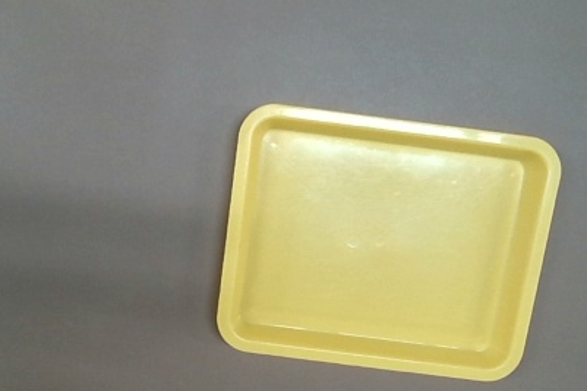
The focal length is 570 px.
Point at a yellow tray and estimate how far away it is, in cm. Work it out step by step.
Position in the image: (236, 237)
Opposite edges: (227, 224), (541, 263)
Size in pixels = √((541 - 227)² + (263 - 224)²) = 316 px
Actual size ≈ 33.5 cm
Depth = focal length · actual size / size in pixels = 570 · 33.5 / 316 = 60.4 cm
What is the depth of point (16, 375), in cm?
65.3
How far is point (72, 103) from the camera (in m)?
0.602
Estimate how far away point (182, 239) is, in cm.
62.2
